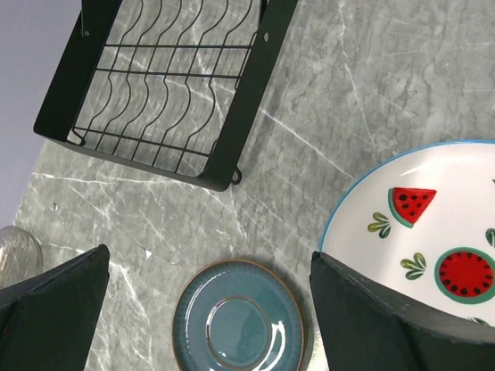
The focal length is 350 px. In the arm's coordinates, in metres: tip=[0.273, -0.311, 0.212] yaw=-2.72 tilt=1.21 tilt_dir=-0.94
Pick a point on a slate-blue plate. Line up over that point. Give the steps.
Slate-blue plate: pixel (239, 335)
Spot straight below the gripper: (319, 289)
Gap right in the image ≈ -0.077 m
Gap up in the image ≈ -0.043 m
Image right, in the arm's axes = (cos(yaw), sin(yaw)) = (cos(-2.72), sin(-2.72)) = (-0.912, -0.409)
Image up, in the arm's axes = (-sin(yaw), cos(yaw)) = (0.409, -0.912)
Move = gap right × image right + gap up × image up = -0.077 × (-0.912, -0.409) + (-0.043) × (0.409, -0.912) = (0.053, 0.071) m
Target = tip + move = (0.273, -0.311) + (0.053, 0.071) = (0.326, -0.240) m
Distance to move = √(0.053² + 0.071²) = 0.089 m
Lined up before the move (within 0.02 m)? 0.089 ≥ 0.02, so no
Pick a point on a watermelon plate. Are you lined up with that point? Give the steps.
Watermelon plate: pixel (438, 241)
Spot straight below the gripper: (319, 289)
Gap right in the image ≈ 0.099 m
Gap up in the image ≈ 0.035 m
Image right, in the arm's axes = (cos(yaw), sin(yaw)) = (cos(-2.72), sin(-2.72)) = (-0.912, -0.409)
Image up, in the arm's axes = (-sin(yaw), cos(yaw)) = (0.409, -0.912)
Move = gap right × image right + gap up × image up = 0.099 × (-0.912, -0.409) + 0.035 × (0.409, -0.912) = (-0.076, -0.072) m
Target = tip + move = (0.273, -0.311) + (-0.076, -0.072) = (0.197, -0.383) m
Distance to move = √((-0.076)² + (-0.072)²) = 0.105 m
Lined up (within 0.02 m)? 0.105 ≥ 0.02, so no
